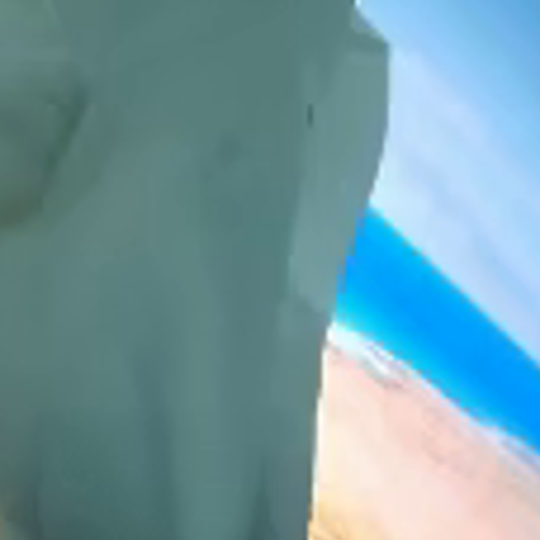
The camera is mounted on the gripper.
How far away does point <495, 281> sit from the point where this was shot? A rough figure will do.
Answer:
542 millimetres
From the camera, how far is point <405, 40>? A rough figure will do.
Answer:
549 millimetres
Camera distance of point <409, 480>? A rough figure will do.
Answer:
518 millimetres
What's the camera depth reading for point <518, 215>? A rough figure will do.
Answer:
551 millimetres
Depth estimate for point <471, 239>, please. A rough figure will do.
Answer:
542 millimetres
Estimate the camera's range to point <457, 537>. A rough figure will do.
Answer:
522 millimetres
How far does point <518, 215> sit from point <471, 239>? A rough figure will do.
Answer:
27 millimetres
